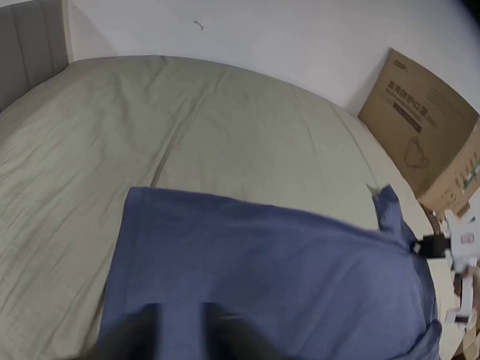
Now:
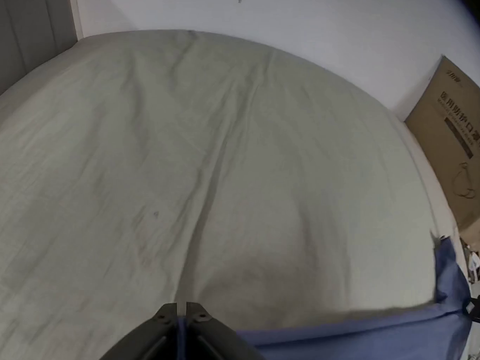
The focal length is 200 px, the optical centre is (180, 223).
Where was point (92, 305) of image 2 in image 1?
[100, 202]
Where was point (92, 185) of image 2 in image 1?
[100, 150]
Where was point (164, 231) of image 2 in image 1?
[142, 167]
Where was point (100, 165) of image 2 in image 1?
[103, 141]
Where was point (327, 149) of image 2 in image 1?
[253, 129]
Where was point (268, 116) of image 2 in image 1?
[210, 113]
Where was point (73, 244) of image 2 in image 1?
[89, 176]
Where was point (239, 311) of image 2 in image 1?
[186, 202]
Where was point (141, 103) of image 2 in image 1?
[126, 109]
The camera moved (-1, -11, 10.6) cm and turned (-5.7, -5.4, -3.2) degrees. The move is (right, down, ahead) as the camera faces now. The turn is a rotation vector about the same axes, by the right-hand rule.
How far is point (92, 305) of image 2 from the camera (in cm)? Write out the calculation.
Match in image 1: (100, 202)
Lens distortion: too large to triangulate
Depth by eye: about 12.4 cm
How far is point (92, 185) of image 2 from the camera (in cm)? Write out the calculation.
Match in image 1: (100, 150)
Lens distortion: too large to triangulate
Depth by eye: about 16.7 cm
